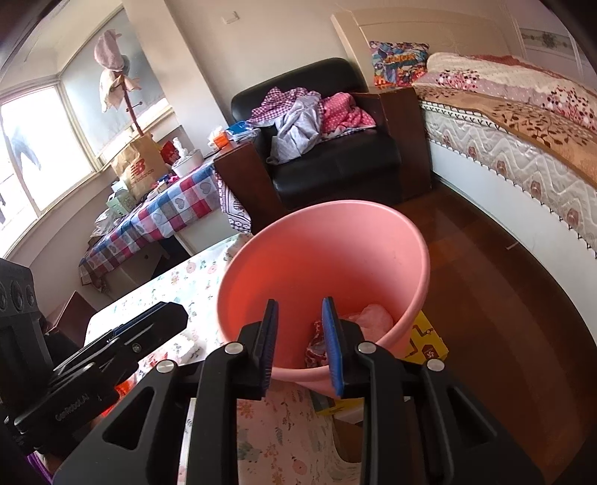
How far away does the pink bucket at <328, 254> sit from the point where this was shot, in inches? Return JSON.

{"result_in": 12.8}

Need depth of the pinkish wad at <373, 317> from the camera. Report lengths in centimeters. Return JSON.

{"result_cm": 34.8}

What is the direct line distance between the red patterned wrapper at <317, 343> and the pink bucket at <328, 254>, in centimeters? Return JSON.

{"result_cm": 14.1}

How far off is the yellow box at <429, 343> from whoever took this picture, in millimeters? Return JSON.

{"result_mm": 315}

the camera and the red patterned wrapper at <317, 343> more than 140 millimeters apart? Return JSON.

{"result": true}

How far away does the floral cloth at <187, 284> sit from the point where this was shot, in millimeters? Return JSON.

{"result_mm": 358}

